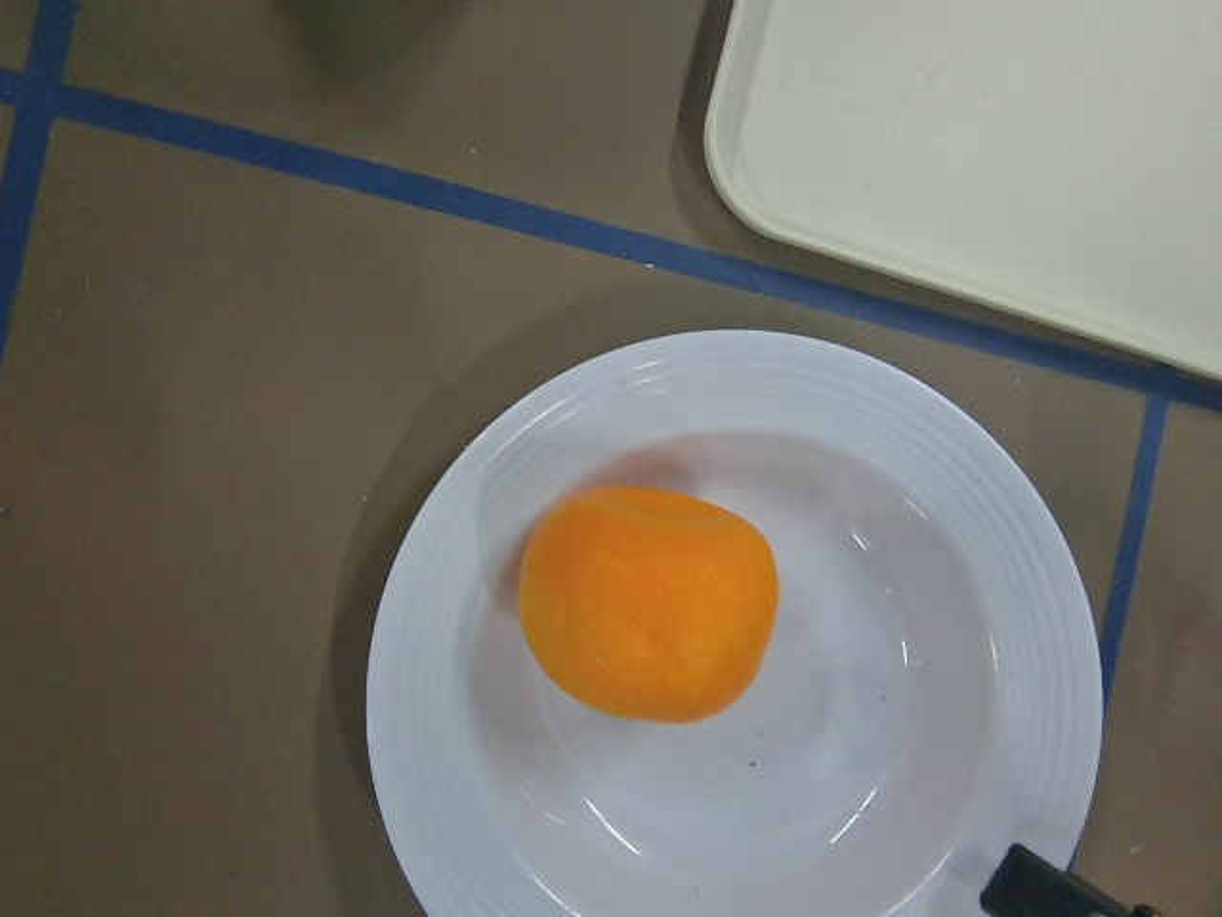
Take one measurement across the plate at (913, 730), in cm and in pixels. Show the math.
True size ~ 24.6 cm
Edges: (377, 623), (1091, 623)
Apparent size = 1091 - 377 = 714 px
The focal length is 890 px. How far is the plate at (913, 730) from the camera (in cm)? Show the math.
Depth = focal length * true size / apparent size = 890 * 24.6 / 714 = 30.7 cm
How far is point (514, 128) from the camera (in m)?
0.290
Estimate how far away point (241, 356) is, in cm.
27.6
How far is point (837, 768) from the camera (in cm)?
31.2
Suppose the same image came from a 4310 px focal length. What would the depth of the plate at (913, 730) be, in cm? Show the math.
Depth = focal length * true size / apparent size = 4310 * 24.6 / 714 = 148.5 cm
